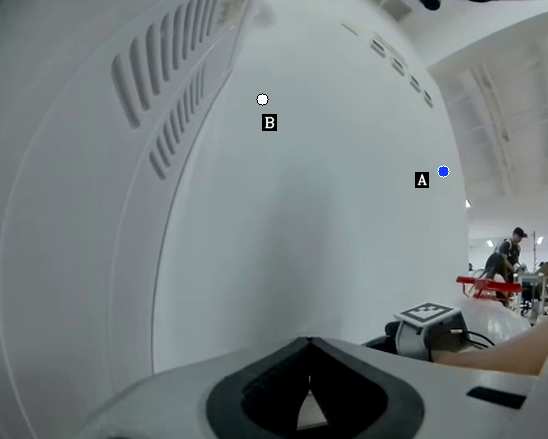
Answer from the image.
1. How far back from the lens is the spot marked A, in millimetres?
544 mm
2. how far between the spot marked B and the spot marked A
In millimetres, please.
749 mm
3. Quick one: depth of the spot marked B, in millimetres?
294 mm
